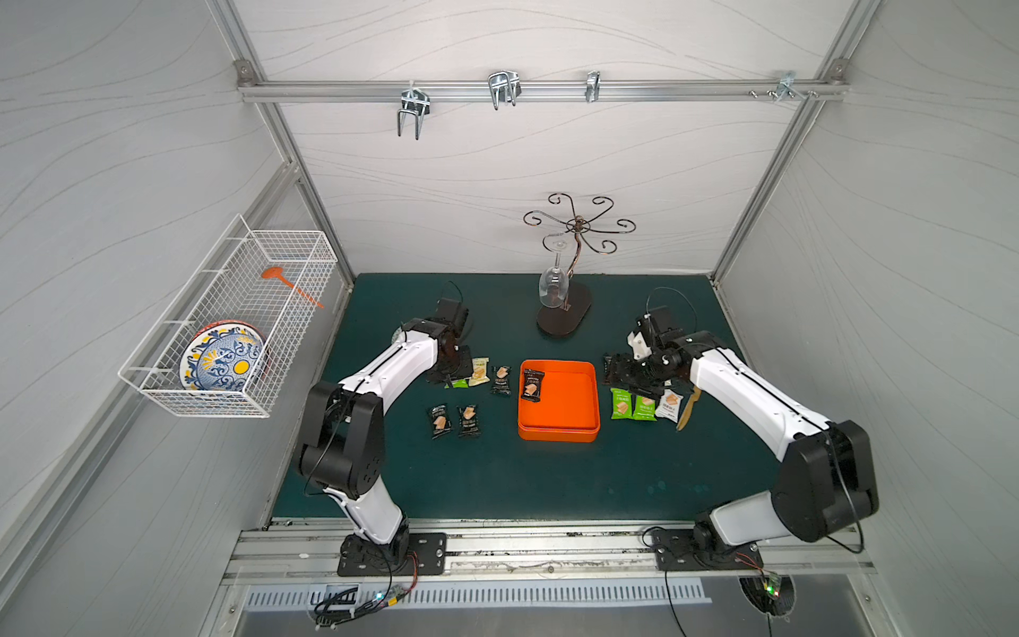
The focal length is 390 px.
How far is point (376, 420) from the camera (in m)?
0.47
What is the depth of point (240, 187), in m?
0.79
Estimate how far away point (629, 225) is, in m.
0.88
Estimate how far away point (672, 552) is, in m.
0.75
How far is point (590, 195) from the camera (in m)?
0.97
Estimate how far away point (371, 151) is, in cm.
94.7
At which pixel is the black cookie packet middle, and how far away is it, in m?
(468, 428), 0.903 m
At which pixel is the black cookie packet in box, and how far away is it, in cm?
(441, 424), 90.4 cm
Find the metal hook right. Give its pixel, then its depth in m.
(785, 87), 0.781 m
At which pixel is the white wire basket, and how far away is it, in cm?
(226, 346), 63.4 cm
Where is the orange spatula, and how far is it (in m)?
(274, 272), 0.793 m
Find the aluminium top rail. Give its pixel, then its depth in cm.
(249, 89), 78.0 cm
